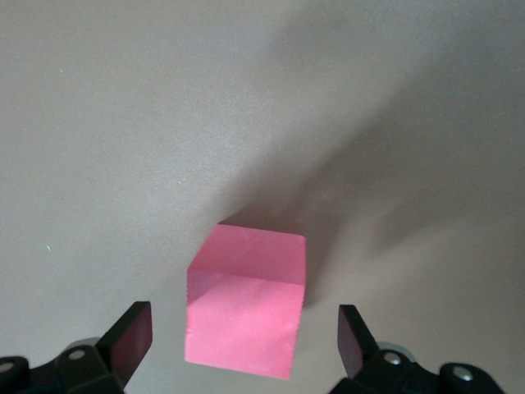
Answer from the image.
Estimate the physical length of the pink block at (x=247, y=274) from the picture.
8.0cm.
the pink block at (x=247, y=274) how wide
Roughly 5.7cm.
